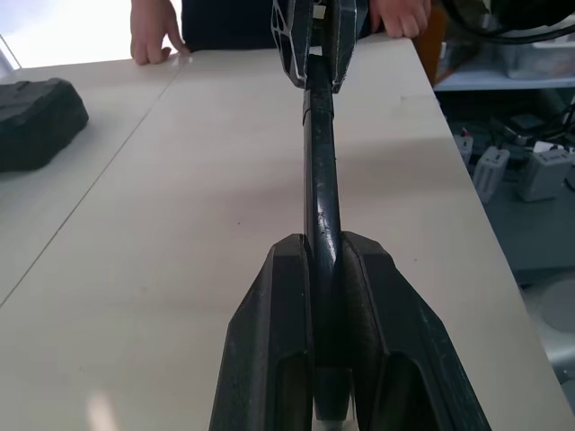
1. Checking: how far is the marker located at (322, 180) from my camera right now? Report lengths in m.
That's 0.099 m.
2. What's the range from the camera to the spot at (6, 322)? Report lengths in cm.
Estimated at 26.4 cm.
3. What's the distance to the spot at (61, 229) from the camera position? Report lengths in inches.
13.3 in, roughly.
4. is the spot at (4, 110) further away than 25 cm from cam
yes
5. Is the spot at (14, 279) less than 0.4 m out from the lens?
yes
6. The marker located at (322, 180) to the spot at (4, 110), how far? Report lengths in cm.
Around 47.2 cm.
